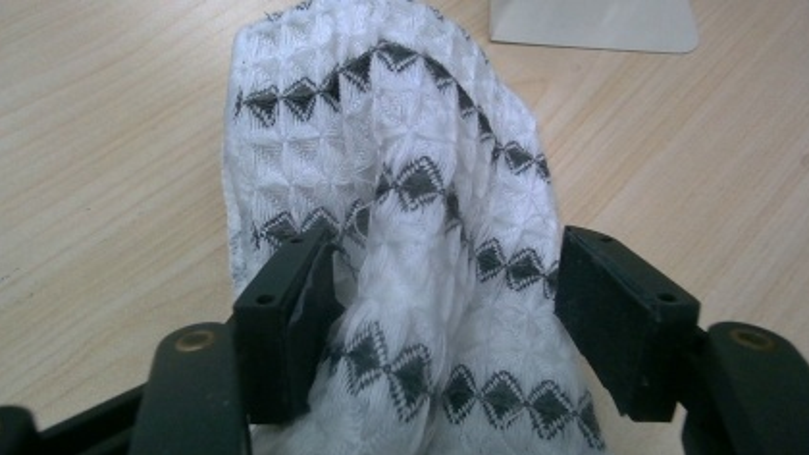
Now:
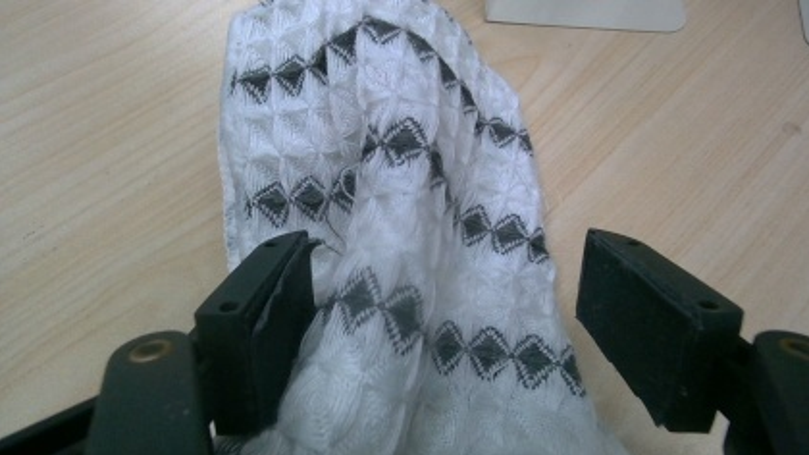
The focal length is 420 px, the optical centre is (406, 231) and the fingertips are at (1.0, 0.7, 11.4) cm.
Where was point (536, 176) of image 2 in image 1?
[553, 205]
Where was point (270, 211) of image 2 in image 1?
[279, 242]
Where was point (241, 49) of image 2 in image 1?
[247, 67]
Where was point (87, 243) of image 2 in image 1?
[69, 287]
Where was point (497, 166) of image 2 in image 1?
[513, 196]
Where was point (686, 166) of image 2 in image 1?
[702, 202]
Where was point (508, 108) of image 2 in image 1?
[524, 131]
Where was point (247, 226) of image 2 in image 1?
[255, 258]
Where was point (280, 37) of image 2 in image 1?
[288, 57]
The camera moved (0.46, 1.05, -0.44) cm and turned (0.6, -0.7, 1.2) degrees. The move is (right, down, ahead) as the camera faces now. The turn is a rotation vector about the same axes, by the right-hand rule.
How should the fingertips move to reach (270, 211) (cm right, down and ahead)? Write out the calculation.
In image 1: (279, 242)
Lens distortion: small
Without the rotation = (279, 242) rotated by (-0.6, 0.7, -1.2) degrees = (285, 249)
Disparity in y = 249 - 211 = 38 px
Pixels from centre = 249 - 231 = 18 px
Depth = (focal length · move down - pixels from centre · move ahead) / disparity = (420 · 1.05 - 18 · (-0.44)) / 38 = (441 - (-7.92)) / 38 = 448.92 / 38 = 11.8 cm
Right of the camera = (x - centre x) · depth / focal length = (270 - 406) · 11.8 / 420 = -3.8 cm
Down from the camera = (y - centre y) · depth / focal length = (211 - 231) · 11.8 / 420 = -0.6 cm
From the fingertips = (right, down, depth) - fingertips = (-3.8, -0.6, 11.8) - (1.0, 0.7, 11.4) = (-4.8, -1.3, 0.4) cm
Would the fingertips close on that exact spot? maybe
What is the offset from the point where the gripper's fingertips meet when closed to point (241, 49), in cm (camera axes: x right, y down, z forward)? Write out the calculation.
In image 1: (247, 67)
Lens distortion: small
Without the rotation = (247, 67) rotated by (-0.6, 0.7, -1.2) degrees = (250, 76)
Disparity in y = 76 - 49 = 27 px
Pixels from centre = 76 - 231 = -155 px
Depth = (focal length · move down - pixels from centre · move ahead) / disparity = (420 · 1.05 - (-155) · (-0.44)) / 27 = (441 - 68.2) / 27 = 372.8 / 27 = 13.8 cm
Right of the camera = (x - centre x) · depth / focal length = (241 - 406) · 13.8 / 420 = -5.4 cm
Down from the camera = (y - centre y) · depth / focal length = (49 - 231) · 13.8 / 420 = -6.0 cm
From the fingertips = (right, down, depth) - fingertips = (-5.4, -6.0, 13.8) - (1.0, 0.7, 11.4) = (-6.4, -6.7, 2.4) cm
Would the fingertips close on that exact spot? no
